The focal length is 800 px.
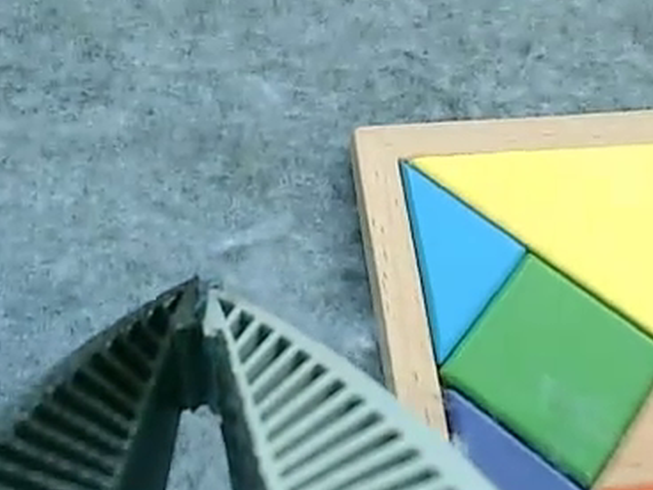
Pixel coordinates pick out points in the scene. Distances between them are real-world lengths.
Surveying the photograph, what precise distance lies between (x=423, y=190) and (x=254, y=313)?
0.08 m

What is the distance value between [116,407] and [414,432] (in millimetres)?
36

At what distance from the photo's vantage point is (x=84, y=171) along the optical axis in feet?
0.62

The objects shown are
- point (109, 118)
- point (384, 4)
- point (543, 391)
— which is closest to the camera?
point (543, 391)

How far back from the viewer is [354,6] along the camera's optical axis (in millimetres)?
218

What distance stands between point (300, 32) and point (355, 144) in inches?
1.63

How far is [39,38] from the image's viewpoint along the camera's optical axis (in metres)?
0.20

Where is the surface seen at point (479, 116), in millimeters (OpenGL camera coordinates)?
(39, 33, -208)

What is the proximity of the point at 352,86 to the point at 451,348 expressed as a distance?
0.07 m

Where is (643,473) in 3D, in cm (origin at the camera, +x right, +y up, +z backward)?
(6.1, -4.4, -16.9)

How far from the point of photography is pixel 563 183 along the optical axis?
193 mm

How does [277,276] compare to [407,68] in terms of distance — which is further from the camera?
[407,68]

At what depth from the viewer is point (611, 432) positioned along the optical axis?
171 millimetres

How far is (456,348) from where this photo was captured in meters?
0.17

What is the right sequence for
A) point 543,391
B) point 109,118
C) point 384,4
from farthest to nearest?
1. point 384,4
2. point 109,118
3. point 543,391

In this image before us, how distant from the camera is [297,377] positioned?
0.10m

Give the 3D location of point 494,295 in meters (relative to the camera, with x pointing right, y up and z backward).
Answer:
(0.036, -0.011, -0.180)

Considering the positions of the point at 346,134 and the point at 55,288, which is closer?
the point at 55,288

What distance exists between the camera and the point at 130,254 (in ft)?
0.59

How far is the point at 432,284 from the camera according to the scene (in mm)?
179

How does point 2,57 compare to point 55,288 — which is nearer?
point 55,288

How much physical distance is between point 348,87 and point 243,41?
31 mm

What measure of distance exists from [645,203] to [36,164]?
14.3 centimetres
